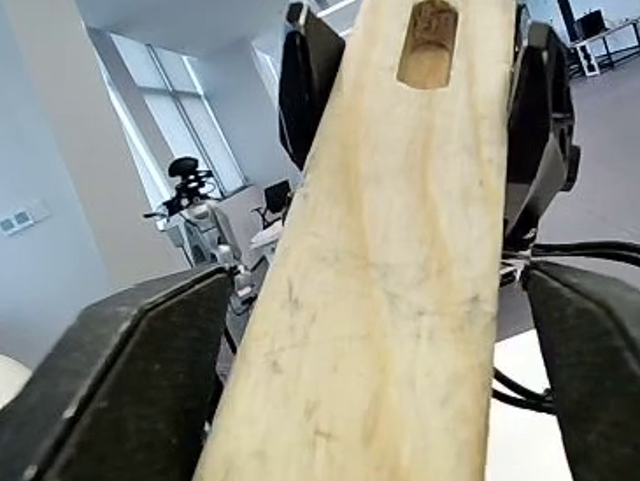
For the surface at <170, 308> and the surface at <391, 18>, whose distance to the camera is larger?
the surface at <391, 18>
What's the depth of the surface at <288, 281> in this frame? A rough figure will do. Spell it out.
nine centimetres
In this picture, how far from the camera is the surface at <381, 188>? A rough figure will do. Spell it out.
ten centimetres
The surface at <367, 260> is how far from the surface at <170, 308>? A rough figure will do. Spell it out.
three centimetres
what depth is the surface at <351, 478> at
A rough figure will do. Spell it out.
seven centimetres
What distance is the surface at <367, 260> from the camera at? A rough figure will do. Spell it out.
nine centimetres
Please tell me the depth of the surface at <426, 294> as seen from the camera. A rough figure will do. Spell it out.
eight centimetres
